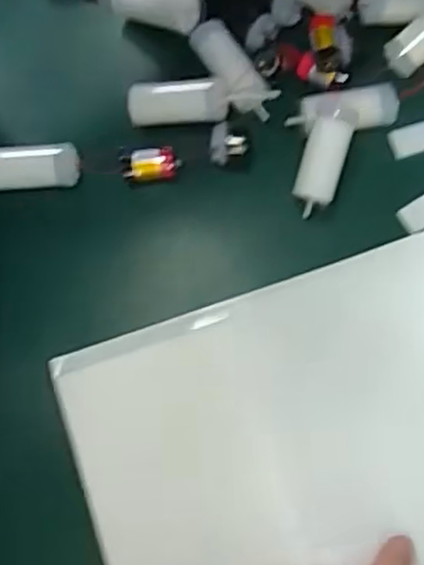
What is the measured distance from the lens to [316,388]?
0.34 m

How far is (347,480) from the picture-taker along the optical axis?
0.32 metres

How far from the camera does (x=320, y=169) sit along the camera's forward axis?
335 millimetres

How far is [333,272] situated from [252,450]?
0.10 metres

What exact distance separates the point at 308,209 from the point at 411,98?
8.6 cm

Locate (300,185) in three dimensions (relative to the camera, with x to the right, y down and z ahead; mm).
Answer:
(45, -48, 339)

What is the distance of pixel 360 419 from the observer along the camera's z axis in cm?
33.1

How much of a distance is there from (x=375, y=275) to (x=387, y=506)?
0.11 meters

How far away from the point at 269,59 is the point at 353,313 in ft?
0.45

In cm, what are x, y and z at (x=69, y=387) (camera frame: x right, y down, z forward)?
(-6.7, 5.0, 34.1)

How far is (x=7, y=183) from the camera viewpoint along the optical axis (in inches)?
14.15

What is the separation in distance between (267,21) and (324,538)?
26.2 centimetres

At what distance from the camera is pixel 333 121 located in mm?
329

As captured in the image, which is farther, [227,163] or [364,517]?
[227,163]

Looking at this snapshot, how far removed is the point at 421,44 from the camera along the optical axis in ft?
1.14

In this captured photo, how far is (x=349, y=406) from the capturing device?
333 mm

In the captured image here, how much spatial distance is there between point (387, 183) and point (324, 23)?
8.8 cm

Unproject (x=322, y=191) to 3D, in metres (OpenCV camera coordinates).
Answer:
(0.056, -0.045, 0.338)

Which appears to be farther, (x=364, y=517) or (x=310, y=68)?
(x=310, y=68)

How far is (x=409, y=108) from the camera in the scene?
359 millimetres
